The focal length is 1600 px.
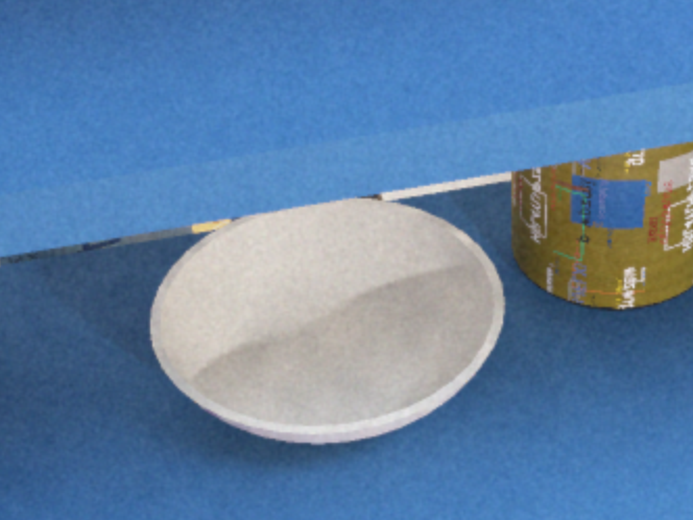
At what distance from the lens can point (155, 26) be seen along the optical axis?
354mm

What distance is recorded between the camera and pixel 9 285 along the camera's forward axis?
53.3 centimetres

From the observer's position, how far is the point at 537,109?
0.32 m

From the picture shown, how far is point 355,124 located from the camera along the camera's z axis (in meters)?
0.32
